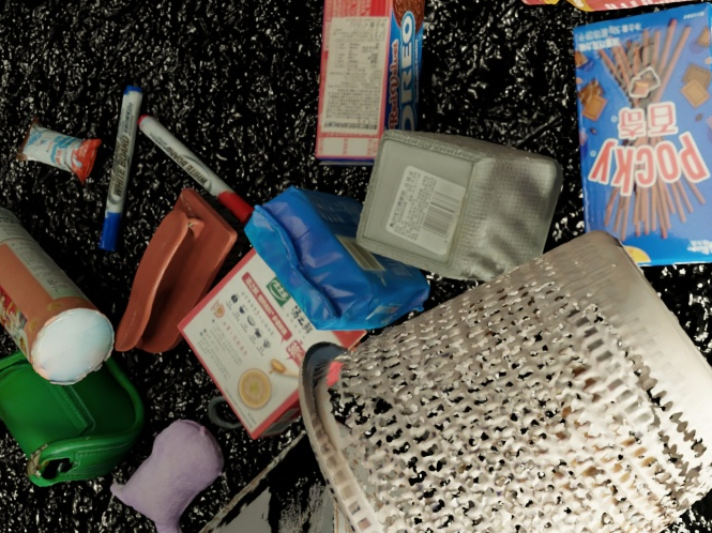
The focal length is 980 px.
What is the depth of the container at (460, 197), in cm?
63.9
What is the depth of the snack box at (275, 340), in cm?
74.7
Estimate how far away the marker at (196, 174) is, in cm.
81.9
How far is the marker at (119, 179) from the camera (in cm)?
86.3
